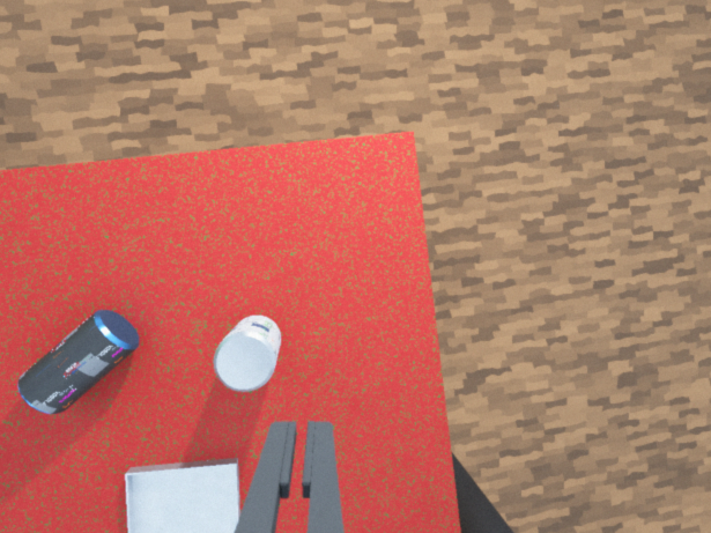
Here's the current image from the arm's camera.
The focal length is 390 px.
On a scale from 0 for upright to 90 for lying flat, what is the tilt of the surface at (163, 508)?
90 degrees.
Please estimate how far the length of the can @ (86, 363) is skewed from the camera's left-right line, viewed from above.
42 degrees.
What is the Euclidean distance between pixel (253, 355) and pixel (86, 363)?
21 centimeters.
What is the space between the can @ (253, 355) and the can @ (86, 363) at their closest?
11 centimeters.
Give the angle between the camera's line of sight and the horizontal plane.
82 degrees.
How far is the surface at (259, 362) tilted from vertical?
90 degrees.
